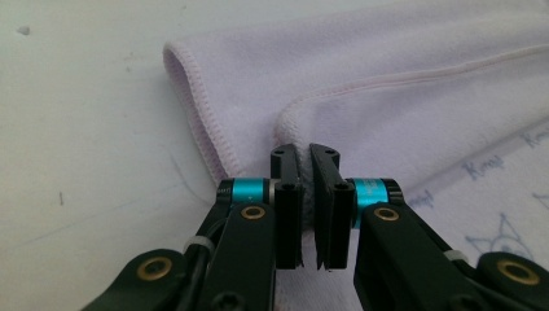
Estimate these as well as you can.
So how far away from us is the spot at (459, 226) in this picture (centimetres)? around 12.1 cm
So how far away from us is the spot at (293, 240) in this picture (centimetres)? around 7.9 cm
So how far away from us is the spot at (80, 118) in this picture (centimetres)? around 12.3 cm
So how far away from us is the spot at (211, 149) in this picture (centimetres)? around 10.6 cm
